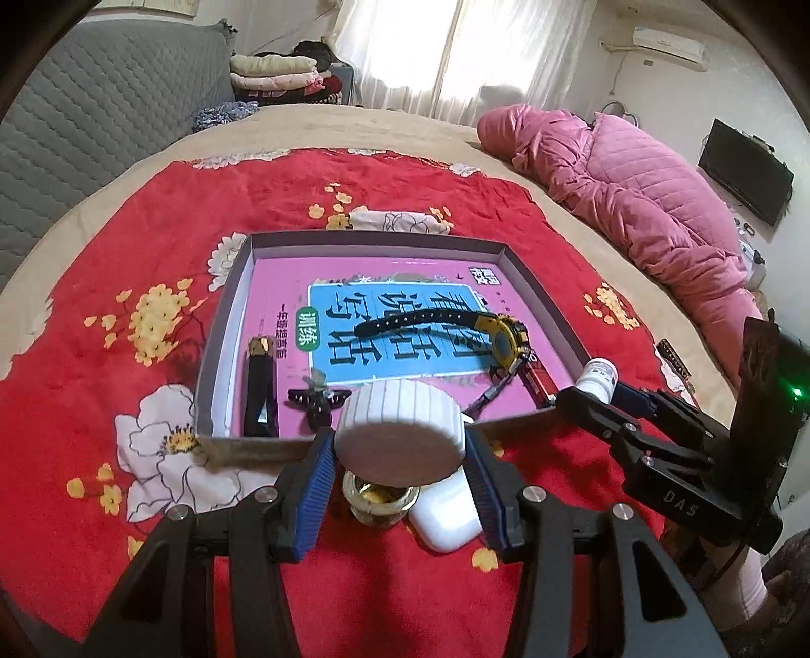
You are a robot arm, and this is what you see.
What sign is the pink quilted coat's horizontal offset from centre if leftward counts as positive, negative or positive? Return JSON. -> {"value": "negative"}
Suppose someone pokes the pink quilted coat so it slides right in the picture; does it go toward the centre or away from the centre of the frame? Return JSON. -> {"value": "away from the centre"}
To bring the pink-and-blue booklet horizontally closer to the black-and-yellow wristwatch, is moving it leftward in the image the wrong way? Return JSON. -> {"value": "yes"}
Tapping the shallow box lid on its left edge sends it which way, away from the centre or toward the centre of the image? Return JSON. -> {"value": "toward the centre"}
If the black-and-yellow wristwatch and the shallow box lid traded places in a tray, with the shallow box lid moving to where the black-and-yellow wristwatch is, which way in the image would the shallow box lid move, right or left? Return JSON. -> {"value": "right"}
